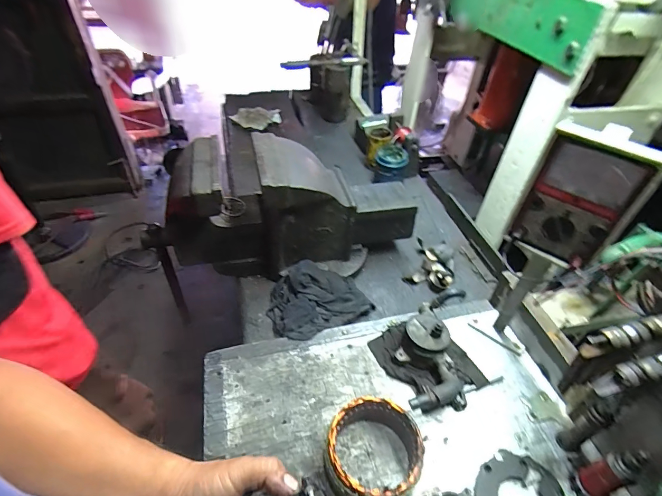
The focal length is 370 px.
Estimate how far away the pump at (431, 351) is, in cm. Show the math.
Opposite edges: (427, 303), (455, 409)
Actual size ≈ 19.2 cm
Size in the image = √((455 − 427)² + (409 − 303)²) = 110 px
Depth = focal length × actual size ÷ size in the image = 370 × 19.2 ÷ 110 = 64.6 cm
